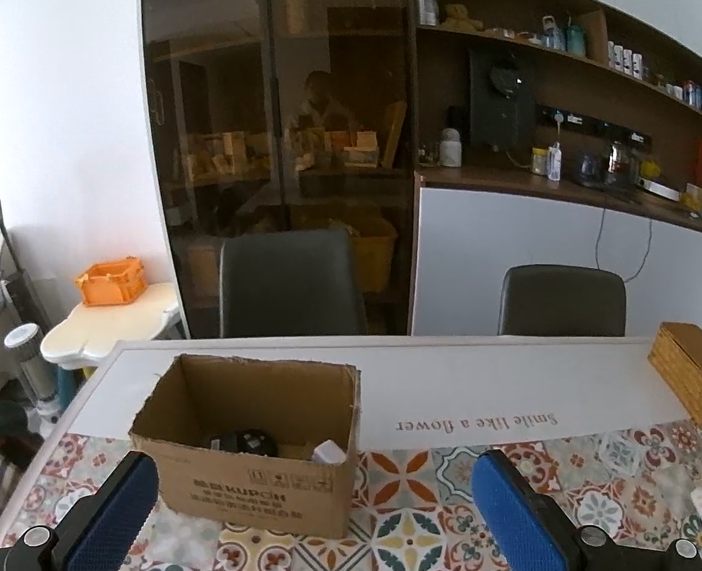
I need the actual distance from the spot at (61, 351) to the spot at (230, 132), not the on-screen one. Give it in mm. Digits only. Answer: 1022
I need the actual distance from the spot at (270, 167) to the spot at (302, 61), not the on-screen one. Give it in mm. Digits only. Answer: 377
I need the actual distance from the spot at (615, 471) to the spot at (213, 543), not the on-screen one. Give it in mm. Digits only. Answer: 583
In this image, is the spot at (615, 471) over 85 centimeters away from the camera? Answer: no
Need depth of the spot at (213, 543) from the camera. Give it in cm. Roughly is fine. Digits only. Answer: 36
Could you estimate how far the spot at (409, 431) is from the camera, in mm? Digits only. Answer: 542
